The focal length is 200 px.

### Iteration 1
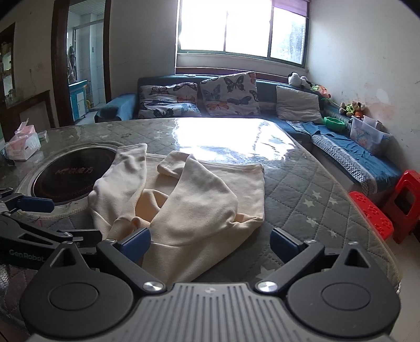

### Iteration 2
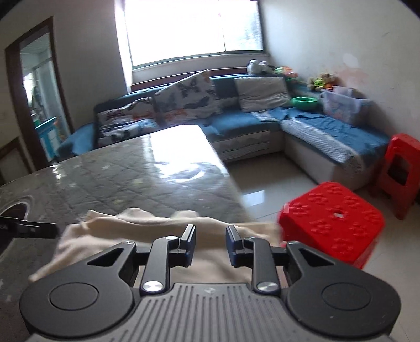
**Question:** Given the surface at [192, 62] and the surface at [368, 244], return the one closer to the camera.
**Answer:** The surface at [368, 244].

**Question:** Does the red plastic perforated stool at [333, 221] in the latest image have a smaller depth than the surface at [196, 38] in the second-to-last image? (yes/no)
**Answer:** Yes.

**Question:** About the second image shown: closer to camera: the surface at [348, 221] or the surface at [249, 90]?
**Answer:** The surface at [348, 221].

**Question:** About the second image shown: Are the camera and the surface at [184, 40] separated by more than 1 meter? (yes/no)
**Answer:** Yes.

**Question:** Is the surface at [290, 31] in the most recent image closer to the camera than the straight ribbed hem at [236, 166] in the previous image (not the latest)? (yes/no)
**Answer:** No.

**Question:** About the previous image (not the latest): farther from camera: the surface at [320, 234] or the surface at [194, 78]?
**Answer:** The surface at [194, 78].

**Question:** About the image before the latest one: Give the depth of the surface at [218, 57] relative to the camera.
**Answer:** Around 2.35 meters.

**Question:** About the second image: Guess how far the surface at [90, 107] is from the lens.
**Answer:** Around 1.75 meters.

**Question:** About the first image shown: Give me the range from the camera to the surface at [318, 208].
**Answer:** Around 0.30 meters.

